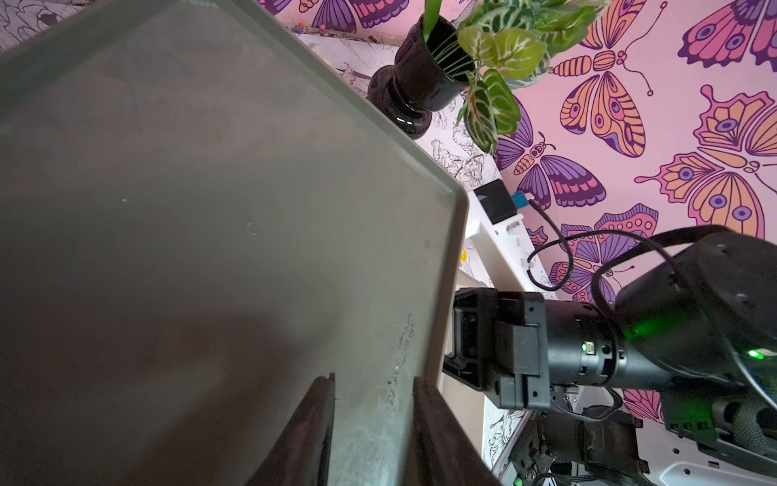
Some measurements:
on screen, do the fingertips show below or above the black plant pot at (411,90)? In the picture, the fingertips are below the black plant pot at (411,90).
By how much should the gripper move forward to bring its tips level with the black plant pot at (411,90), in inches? That'd be 12.3 in.
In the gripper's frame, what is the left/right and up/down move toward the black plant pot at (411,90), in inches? You'd move 1.7 in to the right and 3.5 in up.
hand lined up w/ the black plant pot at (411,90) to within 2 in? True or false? False
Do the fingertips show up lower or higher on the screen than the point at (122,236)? In the 2D image, the fingertips appear lower than the point at (122,236).
